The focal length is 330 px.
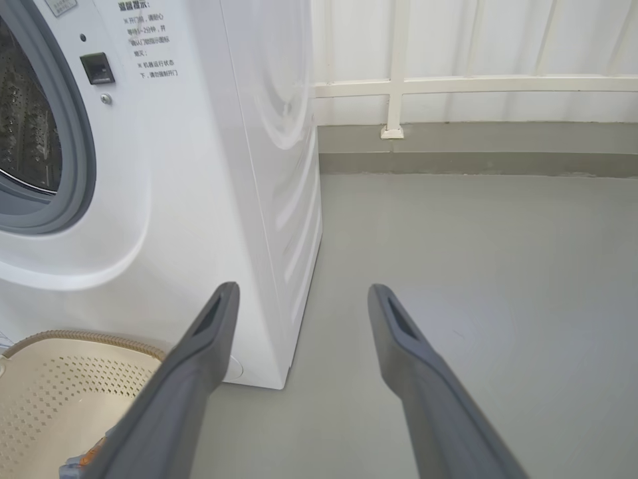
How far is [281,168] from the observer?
0.396m

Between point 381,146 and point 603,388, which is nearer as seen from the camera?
point 603,388

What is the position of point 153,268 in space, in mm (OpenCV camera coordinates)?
(-176, 31, 339)

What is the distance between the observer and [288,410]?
466 millimetres

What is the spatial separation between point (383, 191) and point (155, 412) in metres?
0.916

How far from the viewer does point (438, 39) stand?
0.920 m

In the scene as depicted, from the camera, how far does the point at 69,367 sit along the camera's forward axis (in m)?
0.463

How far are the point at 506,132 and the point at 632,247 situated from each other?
48.0 centimetres

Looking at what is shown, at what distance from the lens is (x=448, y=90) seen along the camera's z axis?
93.9 centimetres

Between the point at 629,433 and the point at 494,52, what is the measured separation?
0.903m

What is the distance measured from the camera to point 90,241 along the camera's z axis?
0.351 meters

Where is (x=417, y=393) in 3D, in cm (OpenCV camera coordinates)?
(2.2, 3.4, 7.5)

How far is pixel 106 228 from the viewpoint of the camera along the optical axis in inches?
13.14

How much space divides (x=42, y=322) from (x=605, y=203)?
1169 millimetres

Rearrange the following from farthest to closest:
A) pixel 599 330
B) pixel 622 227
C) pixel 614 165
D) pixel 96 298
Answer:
pixel 614 165, pixel 622 227, pixel 599 330, pixel 96 298

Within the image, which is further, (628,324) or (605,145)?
(605,145)

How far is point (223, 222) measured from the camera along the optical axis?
11.33 inches

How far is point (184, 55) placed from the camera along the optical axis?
8.10 inches

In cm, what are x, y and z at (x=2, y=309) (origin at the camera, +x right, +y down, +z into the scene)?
(-47.3, 10.4, 44.8)

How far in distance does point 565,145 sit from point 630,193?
0.193m

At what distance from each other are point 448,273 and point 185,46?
604mm

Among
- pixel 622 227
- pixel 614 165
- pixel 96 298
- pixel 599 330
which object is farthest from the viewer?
pixel 614 165

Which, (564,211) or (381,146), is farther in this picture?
(381,146)
